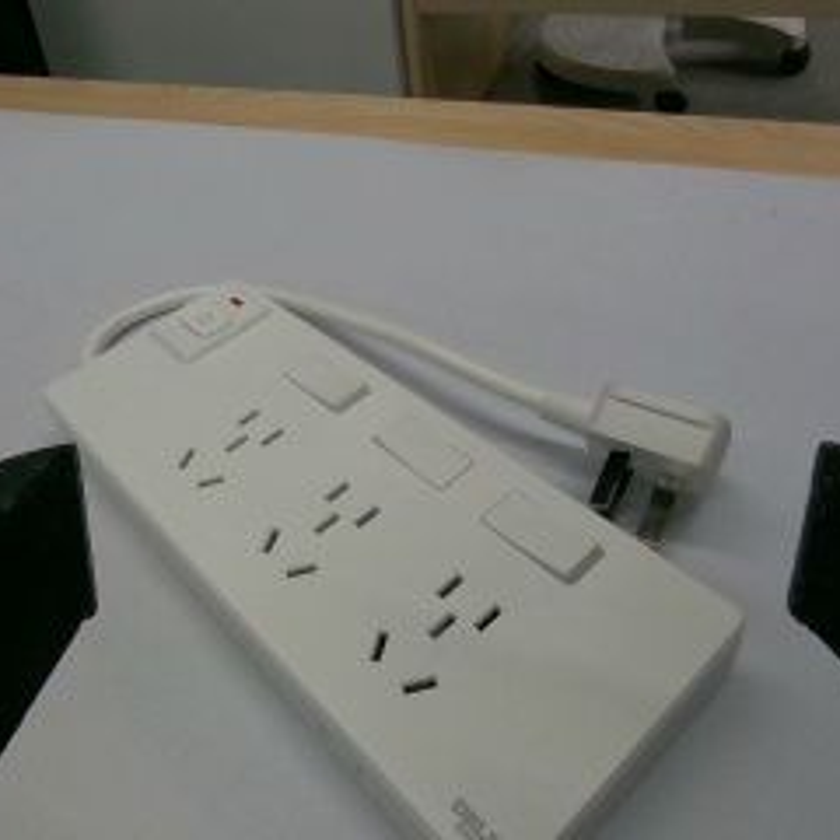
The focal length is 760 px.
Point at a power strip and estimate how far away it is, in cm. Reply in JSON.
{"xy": [491, 649], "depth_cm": 17.5}
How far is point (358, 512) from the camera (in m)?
0.208
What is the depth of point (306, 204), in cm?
37.8
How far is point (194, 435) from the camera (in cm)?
23.7
